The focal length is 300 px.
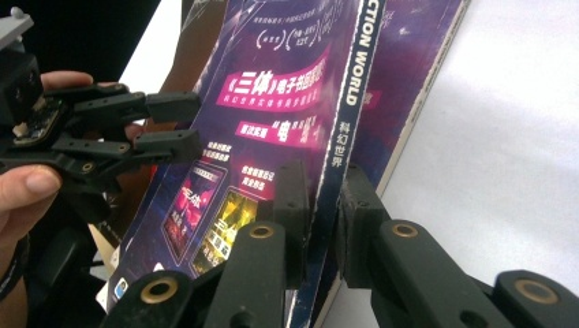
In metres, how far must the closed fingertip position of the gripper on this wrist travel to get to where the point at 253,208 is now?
0.07

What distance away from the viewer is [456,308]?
0.05 metres

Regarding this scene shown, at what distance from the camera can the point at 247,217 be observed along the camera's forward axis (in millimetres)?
170

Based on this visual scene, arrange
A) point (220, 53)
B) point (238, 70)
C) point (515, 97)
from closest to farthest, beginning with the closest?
point (515, 97), point (238, 70), point (220, 53)

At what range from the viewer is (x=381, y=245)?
68 millimetres

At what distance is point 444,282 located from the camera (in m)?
0.05

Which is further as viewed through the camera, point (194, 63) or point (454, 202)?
point (194, 63)

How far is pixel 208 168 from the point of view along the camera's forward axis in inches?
8.16

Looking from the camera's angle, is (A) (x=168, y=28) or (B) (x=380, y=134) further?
(A) (x=168, y=28)

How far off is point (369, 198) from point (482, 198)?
0.07m

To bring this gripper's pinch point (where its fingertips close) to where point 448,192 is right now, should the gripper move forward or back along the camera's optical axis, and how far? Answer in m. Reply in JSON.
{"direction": "forward", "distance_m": 0.020}

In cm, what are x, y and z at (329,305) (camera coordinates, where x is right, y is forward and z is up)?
(2.0, 14.7, -7.0)

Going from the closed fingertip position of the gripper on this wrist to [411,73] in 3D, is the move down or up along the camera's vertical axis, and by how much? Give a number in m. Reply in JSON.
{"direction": "up", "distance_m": 0.052}

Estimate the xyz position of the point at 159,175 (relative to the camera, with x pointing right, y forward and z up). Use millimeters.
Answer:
(-109, 249, -9)

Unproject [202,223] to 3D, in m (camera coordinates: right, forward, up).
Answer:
(-0.057, 0.195, -0.039)

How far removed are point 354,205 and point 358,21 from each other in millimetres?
48

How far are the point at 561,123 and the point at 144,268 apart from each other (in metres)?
0.26

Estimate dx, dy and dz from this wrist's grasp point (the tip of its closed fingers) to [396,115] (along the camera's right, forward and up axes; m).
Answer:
(0.045, 0.035, 0.031)

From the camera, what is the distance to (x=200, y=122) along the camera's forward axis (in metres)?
0.23

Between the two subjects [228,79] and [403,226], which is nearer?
[403,226]

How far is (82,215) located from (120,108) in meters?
0.10

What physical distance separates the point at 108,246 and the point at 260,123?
19.6cm

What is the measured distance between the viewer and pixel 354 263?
0.08 m

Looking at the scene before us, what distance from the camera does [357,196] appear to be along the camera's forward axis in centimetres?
8.0

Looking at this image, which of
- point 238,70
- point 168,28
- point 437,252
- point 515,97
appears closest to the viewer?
point 437,252

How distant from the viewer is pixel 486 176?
0.411 ft

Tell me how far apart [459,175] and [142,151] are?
18.3cm
